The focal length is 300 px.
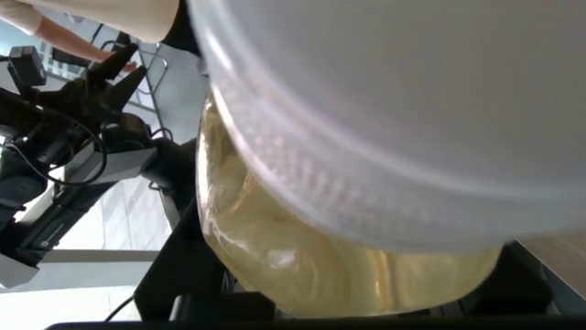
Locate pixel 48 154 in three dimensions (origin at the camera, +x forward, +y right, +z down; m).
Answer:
(0.445, -0.366, -0.013)

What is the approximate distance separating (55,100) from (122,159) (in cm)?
12.7

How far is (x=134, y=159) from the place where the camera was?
52.7cm

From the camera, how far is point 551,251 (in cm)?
29.5

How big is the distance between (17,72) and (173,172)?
275 mm

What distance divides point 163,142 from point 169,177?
72 mm

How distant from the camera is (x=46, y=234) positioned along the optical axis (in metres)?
0.531

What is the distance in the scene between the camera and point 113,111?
46.7cm

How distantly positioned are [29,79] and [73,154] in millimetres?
123

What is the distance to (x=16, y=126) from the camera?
0.405 meters

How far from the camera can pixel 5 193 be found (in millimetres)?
441

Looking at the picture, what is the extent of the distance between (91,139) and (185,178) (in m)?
0.185

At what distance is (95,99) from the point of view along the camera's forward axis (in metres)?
0.452

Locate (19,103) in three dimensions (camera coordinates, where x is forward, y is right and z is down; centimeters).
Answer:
(39.5, -36.5, -8.0)

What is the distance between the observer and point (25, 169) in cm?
43.6

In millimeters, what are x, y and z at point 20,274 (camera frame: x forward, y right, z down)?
(529, -486, 199)

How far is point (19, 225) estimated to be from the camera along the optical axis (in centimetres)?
51.0

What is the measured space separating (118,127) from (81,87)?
0.078 metres
